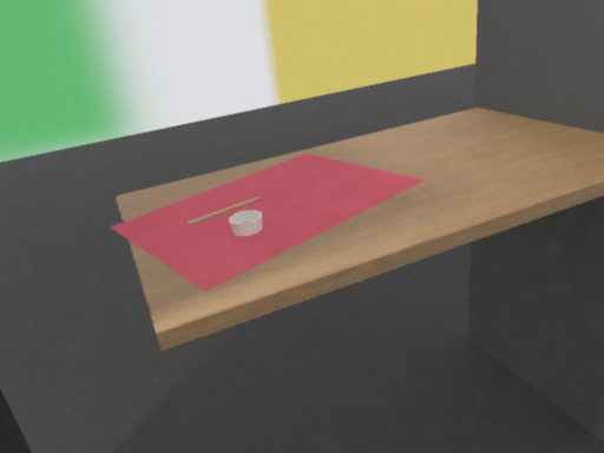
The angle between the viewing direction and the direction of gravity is 65°.
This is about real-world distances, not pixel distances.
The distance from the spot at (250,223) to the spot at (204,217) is 124 mm.
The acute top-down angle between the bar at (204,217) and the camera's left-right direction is 36°.
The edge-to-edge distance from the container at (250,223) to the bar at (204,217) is 68 mm.
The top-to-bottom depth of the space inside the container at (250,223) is 18 mm.
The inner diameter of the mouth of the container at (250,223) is 49 mm.
